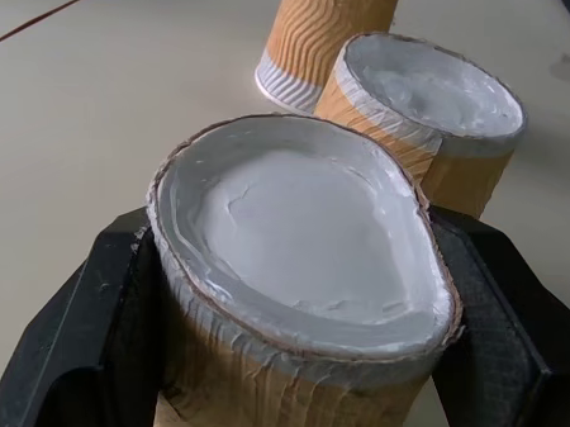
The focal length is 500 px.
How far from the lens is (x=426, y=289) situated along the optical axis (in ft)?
0.26

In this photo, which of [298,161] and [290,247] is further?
[298,161]

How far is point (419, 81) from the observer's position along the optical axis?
0.482 ft

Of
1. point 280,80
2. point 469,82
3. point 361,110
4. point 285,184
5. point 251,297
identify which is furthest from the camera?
point 280,80

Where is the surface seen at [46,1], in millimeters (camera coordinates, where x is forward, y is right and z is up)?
(283, -144, 128)

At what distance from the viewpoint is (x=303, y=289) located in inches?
2.93

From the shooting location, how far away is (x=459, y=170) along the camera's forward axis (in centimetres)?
12.8

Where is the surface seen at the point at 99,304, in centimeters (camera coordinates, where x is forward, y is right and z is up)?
(6.5, -2.4, -1.2)

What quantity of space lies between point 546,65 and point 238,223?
44.6 cm

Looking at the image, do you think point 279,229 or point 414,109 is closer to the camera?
point 279,229

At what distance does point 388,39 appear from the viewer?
15.4 centimetres

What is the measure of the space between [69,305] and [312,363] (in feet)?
0.11

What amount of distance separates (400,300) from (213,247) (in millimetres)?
29

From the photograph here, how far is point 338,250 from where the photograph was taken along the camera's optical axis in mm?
84

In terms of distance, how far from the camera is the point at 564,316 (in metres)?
0.07

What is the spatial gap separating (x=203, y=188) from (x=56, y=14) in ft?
0.82

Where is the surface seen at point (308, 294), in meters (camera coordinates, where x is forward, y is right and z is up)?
(0.074, 0.003, -0.012)

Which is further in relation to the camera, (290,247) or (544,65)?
(544,65)

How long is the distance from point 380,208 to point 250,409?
44 mm

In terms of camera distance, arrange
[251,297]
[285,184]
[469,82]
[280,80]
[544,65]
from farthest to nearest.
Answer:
[544,65] → [280,80] → [469,82] → [285,184] → [251,297]

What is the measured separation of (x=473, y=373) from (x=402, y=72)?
98 millimetres

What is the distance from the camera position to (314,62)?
10.21 inches

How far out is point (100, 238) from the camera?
7.8 centimetres
